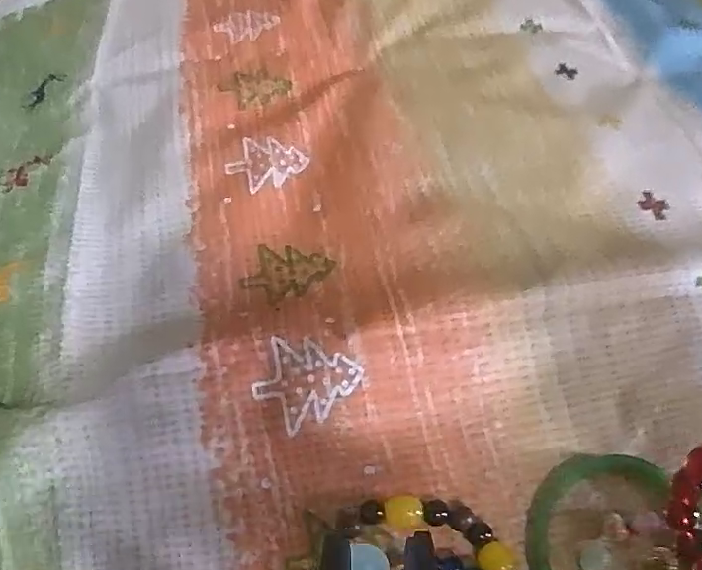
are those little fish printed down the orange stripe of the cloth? no, the shapes printed on the orange stripe are little trees.
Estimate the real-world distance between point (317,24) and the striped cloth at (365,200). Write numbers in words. Seventeen centimetres.
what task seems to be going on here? maybe handling bracelets on a cloth, but it's unclear
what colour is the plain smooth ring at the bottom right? it's green.
